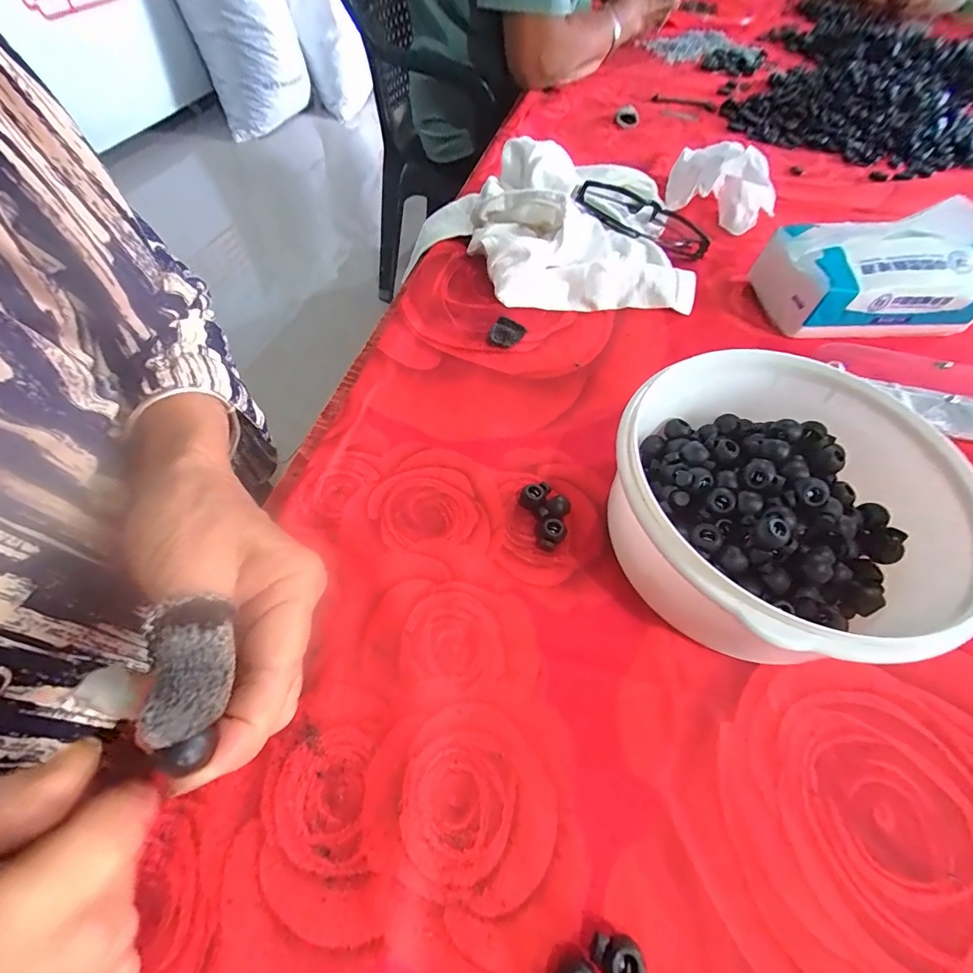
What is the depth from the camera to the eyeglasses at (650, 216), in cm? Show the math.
Edge pixels: (577, 188), (708, 249)
Real size across the view ~ 13.7 cm
Apparent size = sqrt((708 - 577)**2 + (249 - 188)**2) = 145 px
Focal length ~ 440 px
Distance = focal length * real size / apparent size = 440 * 13.7 / 145 = 41.6 cm
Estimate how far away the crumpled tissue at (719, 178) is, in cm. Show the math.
Edge pixels: (665, 189), (775, 189)
Real size across the view ~ 11.4 cm
Apparent size = 775 - 665 = 110 px
Distance = focal length * real size / apparent size = 440 * 11.4 / 110 = 45.6 cm
